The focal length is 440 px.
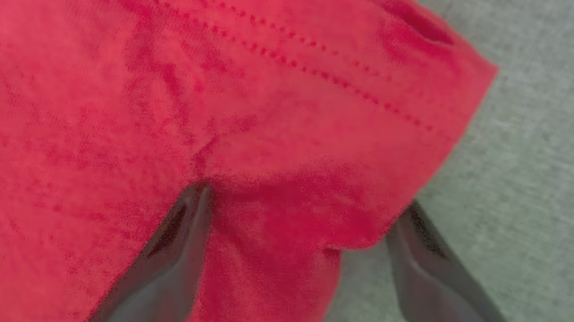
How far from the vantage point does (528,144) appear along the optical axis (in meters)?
0.082

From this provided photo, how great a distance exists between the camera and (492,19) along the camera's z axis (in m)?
0.080

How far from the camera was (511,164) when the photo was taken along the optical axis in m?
0.083

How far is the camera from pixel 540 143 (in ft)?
0.268

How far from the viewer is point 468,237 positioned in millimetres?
86
